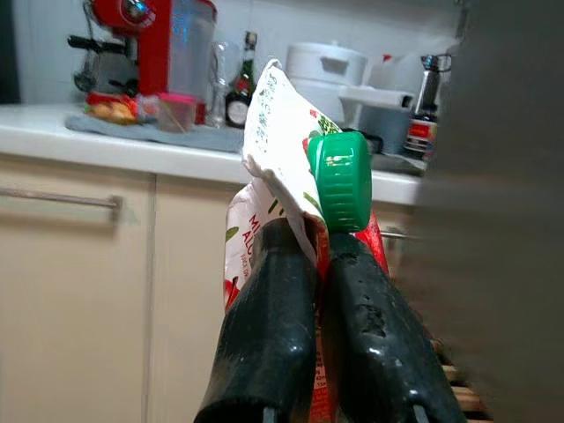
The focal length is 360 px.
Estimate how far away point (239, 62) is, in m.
0.916
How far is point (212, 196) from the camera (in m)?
0.526
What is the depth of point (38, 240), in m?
0.522
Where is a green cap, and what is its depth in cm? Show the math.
Position in the image: (343, 180)
Endpoints: (333, 133), (359, 231)
Size in the image = sqrt((359 - 333)^2 + (231 - 133)^2) = 101 px
Actual size ≈ 2.6 cm
Depth = focal length * actual size / size in the image = 360 * 2.6 / 101 = 9.3 cm
